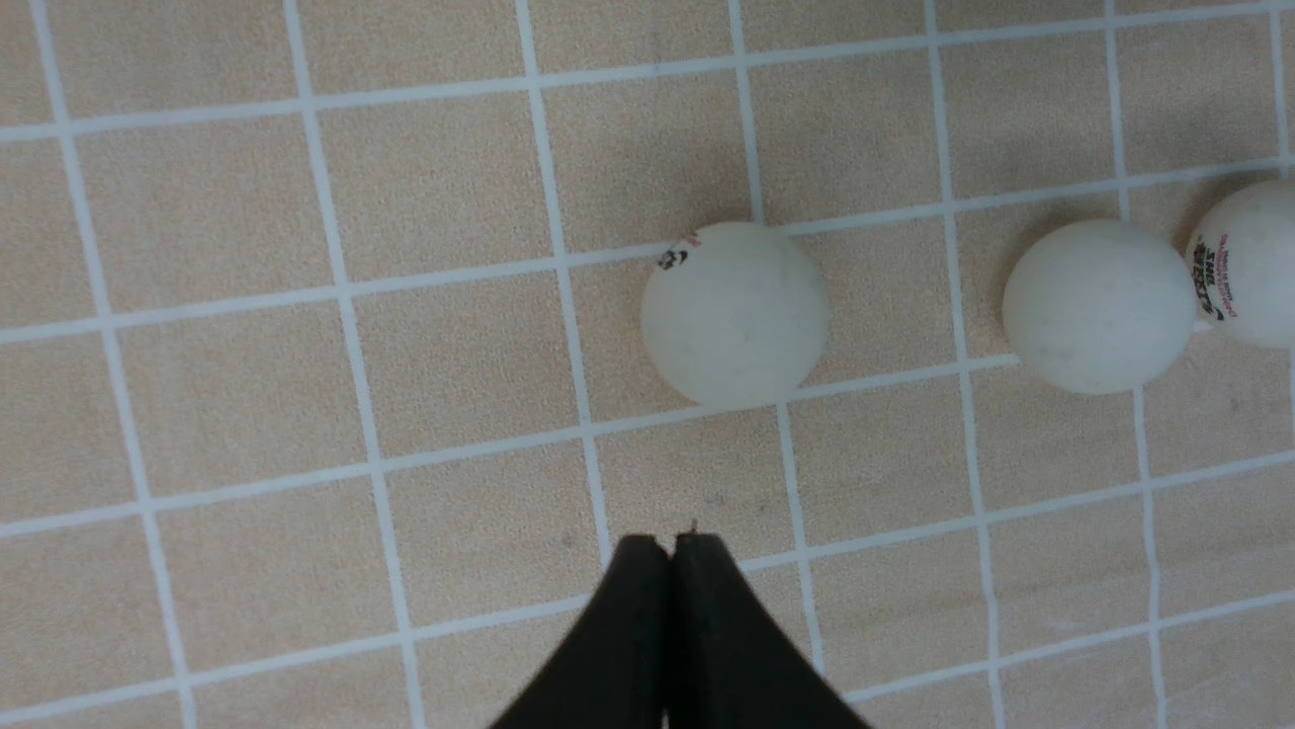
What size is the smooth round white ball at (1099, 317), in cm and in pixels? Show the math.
Physical size ≈ 3.8 cm
Edge pixels: (1099, 221), (1099, 393)
Apparent size = 393 - 221 = 172 px
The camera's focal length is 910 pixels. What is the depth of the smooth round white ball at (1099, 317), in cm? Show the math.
Depth = focal length · physical size / apparent size = 910 · 3.8 / 172 = 20.1 cm
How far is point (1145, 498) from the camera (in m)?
0.239
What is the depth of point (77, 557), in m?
0.191
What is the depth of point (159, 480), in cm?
19.3
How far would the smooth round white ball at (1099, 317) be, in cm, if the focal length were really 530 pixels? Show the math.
Depth = focal length · physical size / apparent size = 530 · 3.8 / 172 = 11.7 cm
